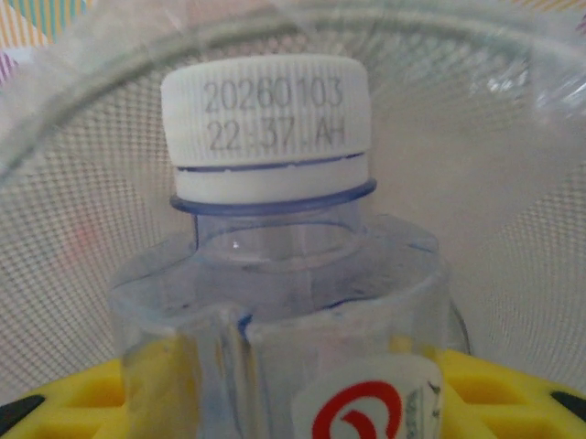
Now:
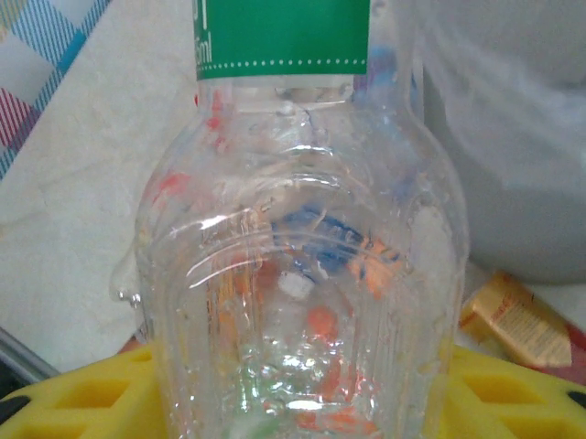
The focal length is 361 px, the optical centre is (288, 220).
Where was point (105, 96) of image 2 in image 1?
out of view
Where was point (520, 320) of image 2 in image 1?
out of view
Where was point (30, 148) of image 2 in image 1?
out of view
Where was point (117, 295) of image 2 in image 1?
out of view
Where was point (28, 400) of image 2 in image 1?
on the gripper
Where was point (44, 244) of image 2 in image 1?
out of view
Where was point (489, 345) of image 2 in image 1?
out of view
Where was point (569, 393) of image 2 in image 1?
on the gripper
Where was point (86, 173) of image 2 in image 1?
out of view
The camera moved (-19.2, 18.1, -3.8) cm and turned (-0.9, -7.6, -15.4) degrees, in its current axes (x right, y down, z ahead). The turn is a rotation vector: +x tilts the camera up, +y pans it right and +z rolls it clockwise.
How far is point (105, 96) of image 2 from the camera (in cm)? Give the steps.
Match in image 1: out of view, so can't triangulate
Depth by eye ≈ 59.0 cm
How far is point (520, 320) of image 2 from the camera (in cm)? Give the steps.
Match in image 1: out of view, so can't triangulate
Depth by eye ≈ 28.3 cm
